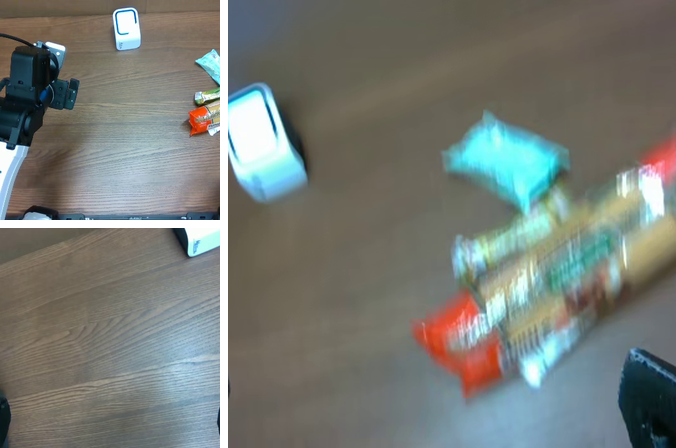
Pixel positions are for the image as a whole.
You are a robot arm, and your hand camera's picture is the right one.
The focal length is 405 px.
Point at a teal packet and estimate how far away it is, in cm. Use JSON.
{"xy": [507, 158], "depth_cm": 48.0}
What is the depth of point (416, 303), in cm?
45.3
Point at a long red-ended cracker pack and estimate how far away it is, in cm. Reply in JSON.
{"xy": [574, 280], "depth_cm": 34.1}
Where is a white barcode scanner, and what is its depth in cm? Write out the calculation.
Pixel: (260, 142)
Edges: (234, 93), (284, 194)
Span in the image = sqrt((284 - 234)**2 + (194 - 93)**2) = 113 px
True span ~ 16.6 cm
Depth = focal length * true span / span in the image = 405 * 16.6 / 113 = 59.5 cm
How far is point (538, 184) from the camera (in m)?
0.455
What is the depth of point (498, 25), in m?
0.628
